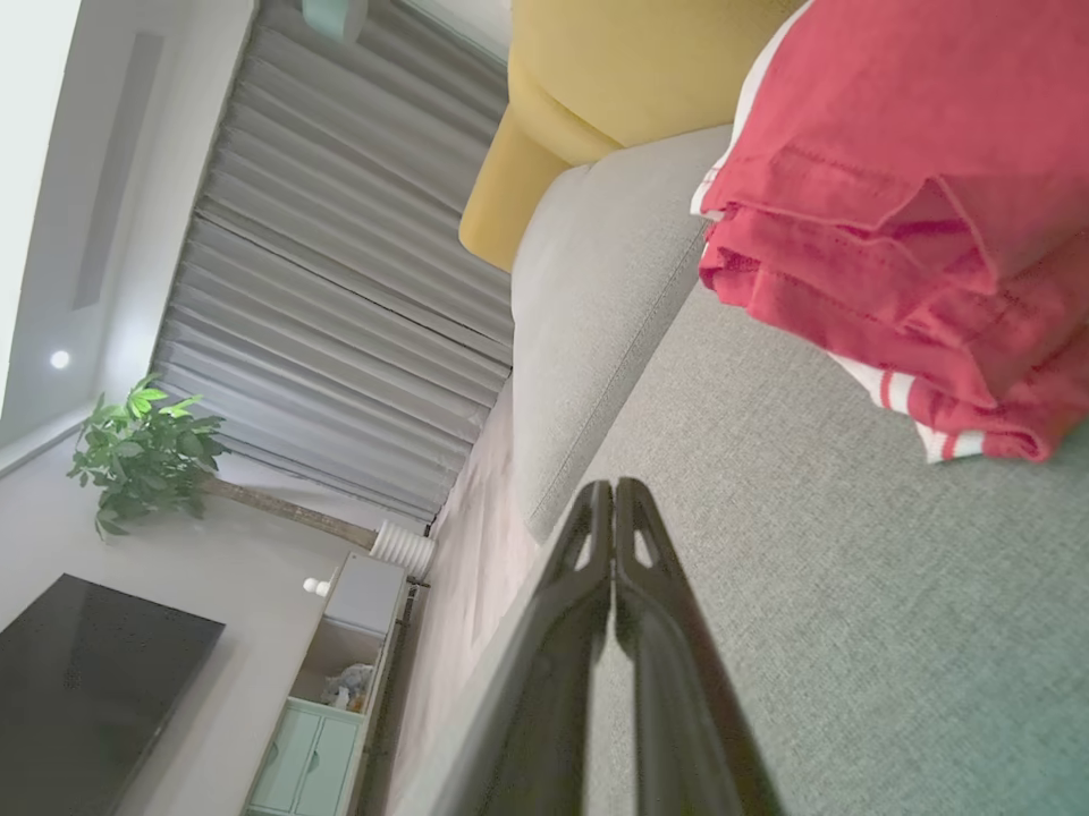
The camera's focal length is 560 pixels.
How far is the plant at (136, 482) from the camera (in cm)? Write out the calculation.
Physical size: about 78.4 cm
Edges: (117, 536), (169, 395)
Apparent size = sqrt((169 - 117)^2 + (536 - 395)^2) = 150 px
Depth = focal length * physical size / apparent size = 560 * 78.4 / 150 = 292.7 cm
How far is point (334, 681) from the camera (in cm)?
260.2
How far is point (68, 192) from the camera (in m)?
2.523
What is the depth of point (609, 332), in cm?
63.2
